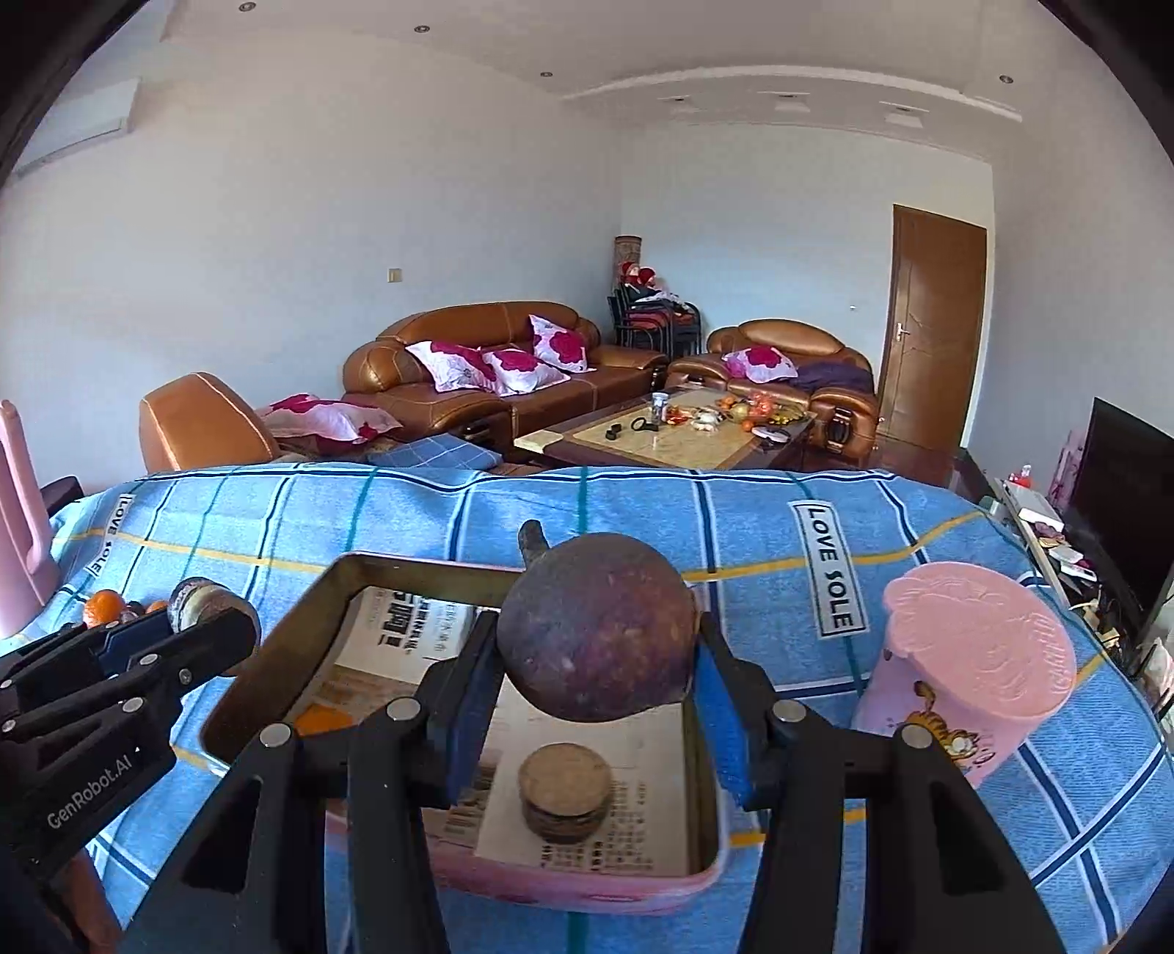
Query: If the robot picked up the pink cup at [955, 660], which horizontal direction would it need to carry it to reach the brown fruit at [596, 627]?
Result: Left.
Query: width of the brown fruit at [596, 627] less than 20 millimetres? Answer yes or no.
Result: No.
